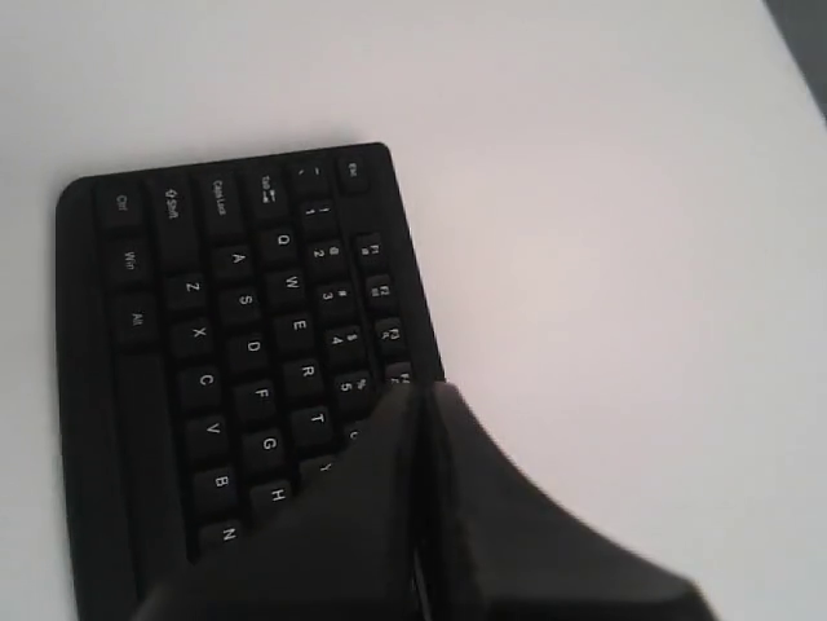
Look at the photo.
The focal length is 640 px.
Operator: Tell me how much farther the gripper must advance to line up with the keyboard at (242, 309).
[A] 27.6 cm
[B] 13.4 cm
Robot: B
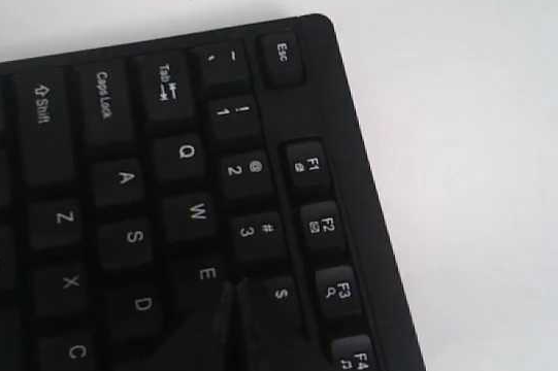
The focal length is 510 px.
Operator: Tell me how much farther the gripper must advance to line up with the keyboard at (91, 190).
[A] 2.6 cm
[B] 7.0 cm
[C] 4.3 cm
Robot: C
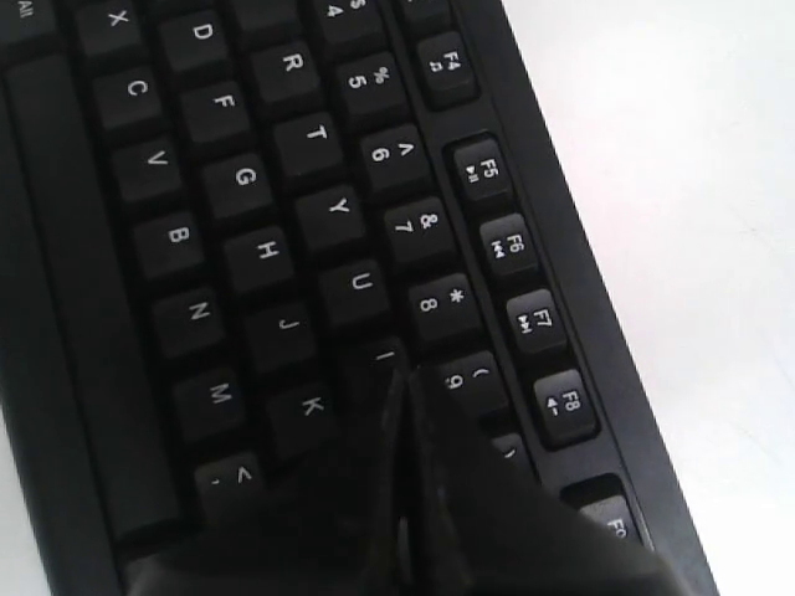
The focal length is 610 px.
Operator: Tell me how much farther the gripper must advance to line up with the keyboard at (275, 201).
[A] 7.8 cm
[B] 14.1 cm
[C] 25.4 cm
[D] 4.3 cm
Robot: D
